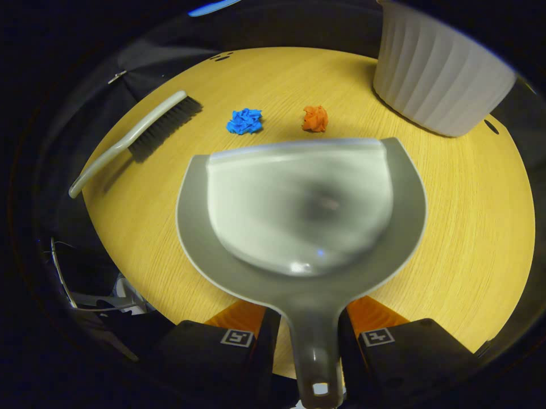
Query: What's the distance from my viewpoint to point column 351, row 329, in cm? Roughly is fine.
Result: I'd say 7 centimetres.
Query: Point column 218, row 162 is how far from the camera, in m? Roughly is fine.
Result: I'd estimate 0.18 metres.
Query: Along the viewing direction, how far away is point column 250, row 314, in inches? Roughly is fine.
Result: Maybe 4 inches.
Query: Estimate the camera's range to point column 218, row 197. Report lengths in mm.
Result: It's about 177 millimetres away.
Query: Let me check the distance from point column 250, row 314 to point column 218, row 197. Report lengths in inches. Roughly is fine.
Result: Estimated: 5 inches.
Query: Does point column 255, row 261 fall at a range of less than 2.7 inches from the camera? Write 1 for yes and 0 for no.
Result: 0
